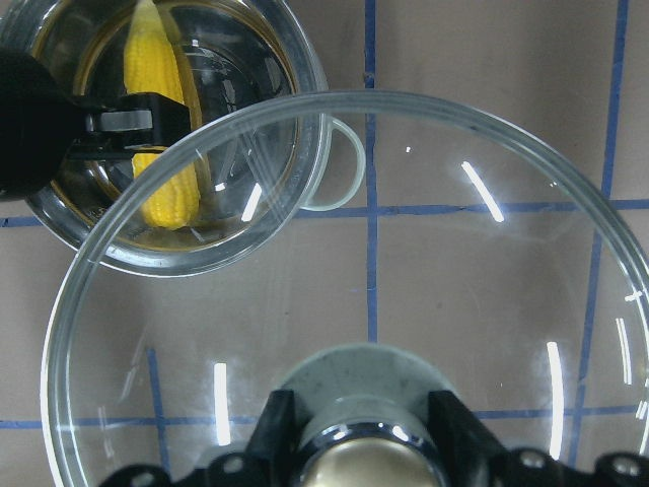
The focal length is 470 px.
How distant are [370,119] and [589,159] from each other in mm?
224

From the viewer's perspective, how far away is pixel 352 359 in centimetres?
14.8

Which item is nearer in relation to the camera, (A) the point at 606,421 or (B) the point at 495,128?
(B) the point at 495,128

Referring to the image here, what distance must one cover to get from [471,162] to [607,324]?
23.7 cm

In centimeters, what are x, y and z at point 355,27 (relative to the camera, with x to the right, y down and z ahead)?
(2.7, -20.4, 44.6)

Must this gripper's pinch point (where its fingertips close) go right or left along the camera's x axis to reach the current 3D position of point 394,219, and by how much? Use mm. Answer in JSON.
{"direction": "right", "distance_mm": 59}

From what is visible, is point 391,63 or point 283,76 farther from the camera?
point 391,63

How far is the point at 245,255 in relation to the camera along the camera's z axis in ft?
1.252

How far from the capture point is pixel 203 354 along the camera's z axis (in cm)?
51.7

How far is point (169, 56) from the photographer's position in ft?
1.222

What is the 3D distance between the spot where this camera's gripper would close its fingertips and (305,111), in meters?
0.111

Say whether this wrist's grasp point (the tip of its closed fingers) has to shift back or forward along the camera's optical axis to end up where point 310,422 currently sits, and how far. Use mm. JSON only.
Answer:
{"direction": "back", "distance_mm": 23}

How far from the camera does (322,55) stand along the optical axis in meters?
0.452

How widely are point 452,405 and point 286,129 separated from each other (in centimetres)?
26.6

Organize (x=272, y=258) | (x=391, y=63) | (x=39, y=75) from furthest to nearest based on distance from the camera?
(x=272, y=258), (x=391, y=63), (x=39, y=75)

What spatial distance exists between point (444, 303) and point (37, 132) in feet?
1.342

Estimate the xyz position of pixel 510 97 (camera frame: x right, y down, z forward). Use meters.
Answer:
(0.179, -0.142, 0.459)

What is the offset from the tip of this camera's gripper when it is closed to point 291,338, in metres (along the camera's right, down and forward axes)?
(-0.050, 0.046, 0.357)

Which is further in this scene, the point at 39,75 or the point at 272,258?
the point at 272,258

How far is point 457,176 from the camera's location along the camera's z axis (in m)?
0.477

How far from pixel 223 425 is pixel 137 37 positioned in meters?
0.406

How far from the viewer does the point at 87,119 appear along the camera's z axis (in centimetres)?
24.8

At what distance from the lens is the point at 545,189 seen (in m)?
0.479

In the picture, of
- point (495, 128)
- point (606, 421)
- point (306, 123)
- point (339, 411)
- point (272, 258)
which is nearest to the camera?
point (339, 411)

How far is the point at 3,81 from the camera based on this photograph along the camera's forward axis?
194 mm

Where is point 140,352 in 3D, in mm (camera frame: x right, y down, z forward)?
(-204, 120, 518)

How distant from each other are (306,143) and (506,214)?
0.802 feet
